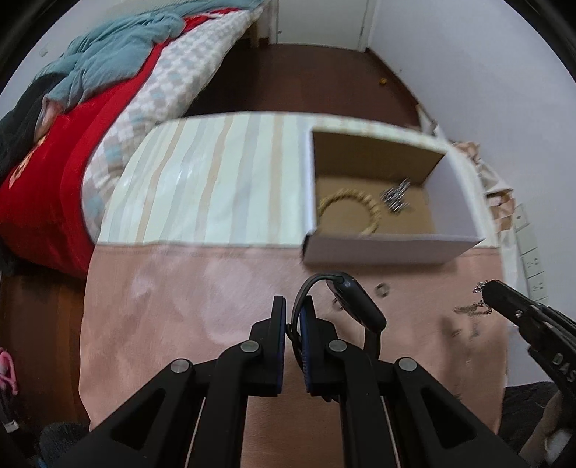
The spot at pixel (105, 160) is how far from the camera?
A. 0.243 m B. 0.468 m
A. 0.243 m
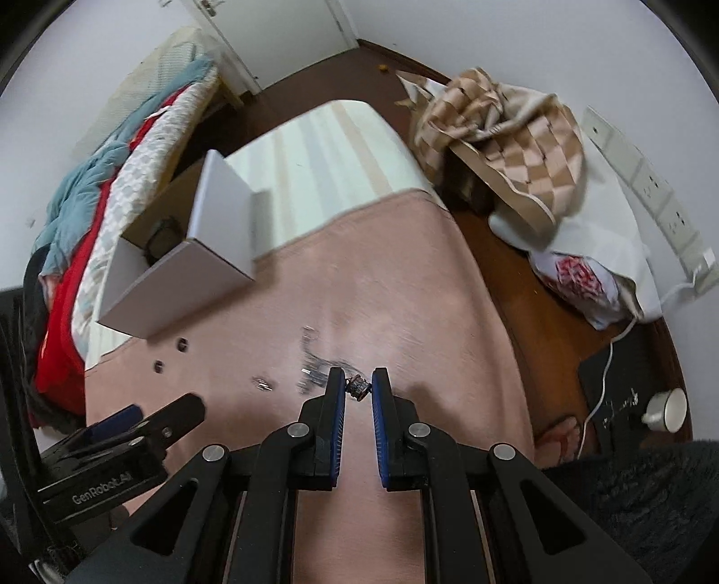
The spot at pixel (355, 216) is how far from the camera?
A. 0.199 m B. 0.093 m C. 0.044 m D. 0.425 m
A. 0.199 m
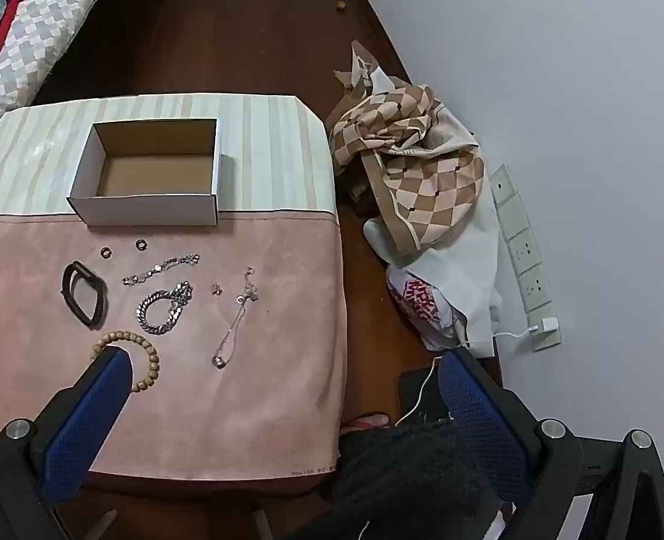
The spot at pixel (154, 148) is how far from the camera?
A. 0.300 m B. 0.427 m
B. 0.427 m
